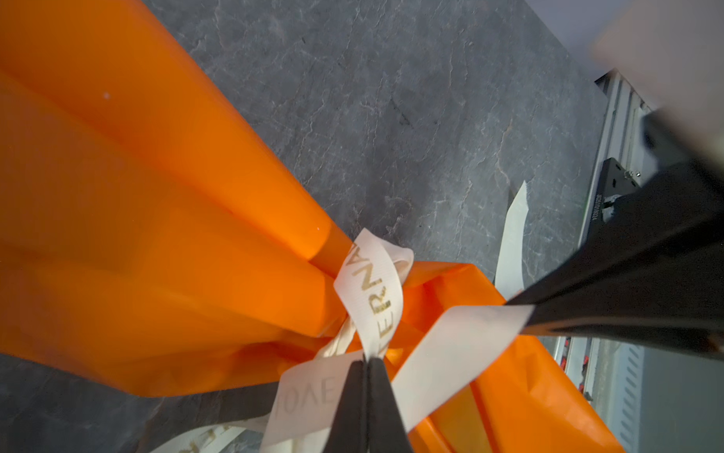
**Question:** Say whether the surface at (573, 271) is located less than 7 inches from the camera that shot this.
**Answer:** Yes

**Question:** Between the surface at (573, 271) and the surface at (439, 329), what's the distance?
**Answer:** The direct distance between the surface at (573, 271) and the surface at (439, 329) works out to 2.2 inches.

**Question:** How far away from the viewer does the surface at (340, 106) sit?
**Answer:** The distance between the camera and the surface at (340, 106) comes out to 9.2 inches.

**Question:** Between the surface at (632, 184) and the surface at (666, 286), which is further from where the shot was taken?
**Answer:** Between the surface at (666, 286) and the surface at (632, 184), the more distant from the lens is the surface at (632, 184).

